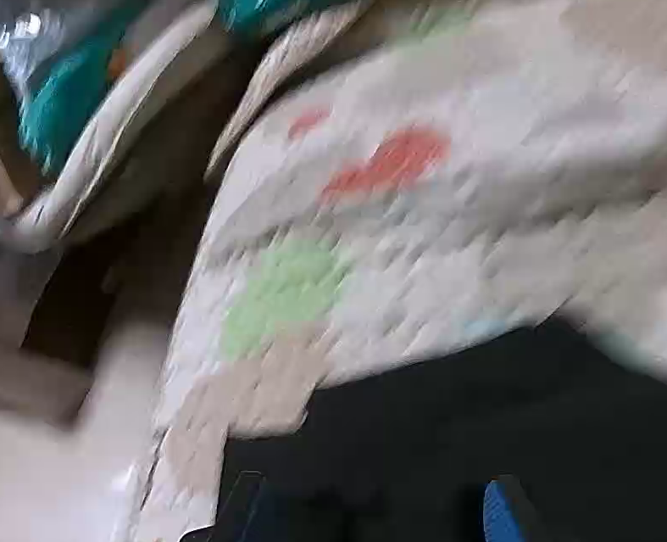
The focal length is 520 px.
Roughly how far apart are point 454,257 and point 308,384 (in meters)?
0.101

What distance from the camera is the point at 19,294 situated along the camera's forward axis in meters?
1.076

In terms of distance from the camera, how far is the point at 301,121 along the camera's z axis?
43.0 centimetres

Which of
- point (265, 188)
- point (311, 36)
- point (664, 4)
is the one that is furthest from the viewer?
point (311, 36)

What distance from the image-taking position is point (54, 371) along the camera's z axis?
1.115 meters

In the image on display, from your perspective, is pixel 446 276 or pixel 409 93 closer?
pixel 446 276

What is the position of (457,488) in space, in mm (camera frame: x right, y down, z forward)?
(45, 80, 177)

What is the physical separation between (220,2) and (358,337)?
43.3 cm

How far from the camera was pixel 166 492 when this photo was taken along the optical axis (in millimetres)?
293

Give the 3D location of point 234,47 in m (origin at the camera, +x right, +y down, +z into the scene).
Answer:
(-0.108, -0.242, 0.519)

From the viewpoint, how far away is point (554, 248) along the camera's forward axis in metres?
0.230

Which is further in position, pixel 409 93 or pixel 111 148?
pixel 111 148

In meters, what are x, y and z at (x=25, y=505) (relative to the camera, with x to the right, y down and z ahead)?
(-0.827, 0.572, 1.096)

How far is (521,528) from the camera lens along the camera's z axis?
0.279 ft

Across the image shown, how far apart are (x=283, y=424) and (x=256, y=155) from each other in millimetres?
261

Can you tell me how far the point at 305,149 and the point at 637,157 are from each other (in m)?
0.249

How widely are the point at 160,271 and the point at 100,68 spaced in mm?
682

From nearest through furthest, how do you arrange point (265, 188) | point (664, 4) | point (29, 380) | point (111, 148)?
point (664, 4) → point (265, 188) → point (111, 148) → point (29, 380)

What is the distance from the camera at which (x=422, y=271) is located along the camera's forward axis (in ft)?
0.884

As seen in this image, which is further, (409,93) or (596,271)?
(409,93)

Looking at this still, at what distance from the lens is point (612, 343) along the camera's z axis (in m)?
0.193

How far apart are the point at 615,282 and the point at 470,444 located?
96mm

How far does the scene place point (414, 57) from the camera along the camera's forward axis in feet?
1.281
